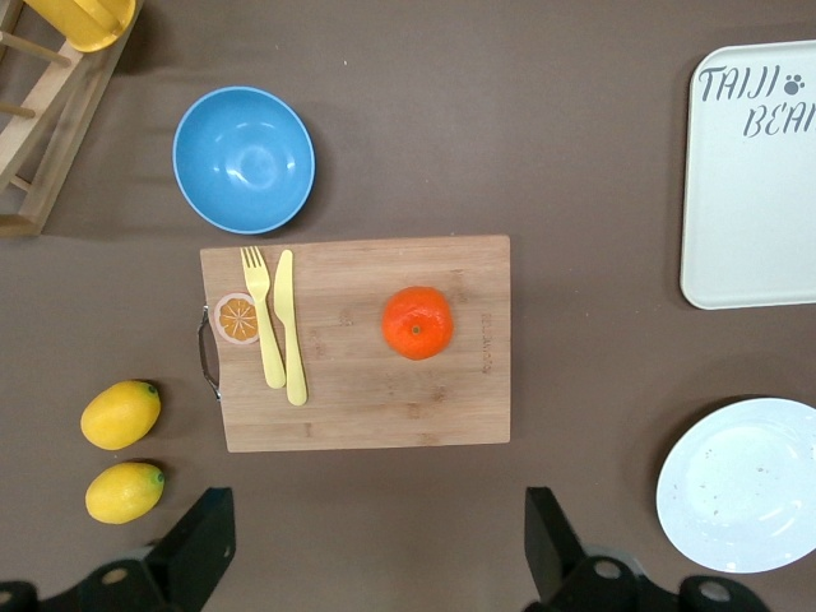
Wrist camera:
If you traced a finger across the picture starting from its left side, would it hit the orange near (417,321) after the yellow-green knife near (284,287)?
Yes
Sweeping your eyes across the image from left to right, which do you reach first, the orange near (417,321) or the yellow-green knife near (284,287)?
The yellow-green knife
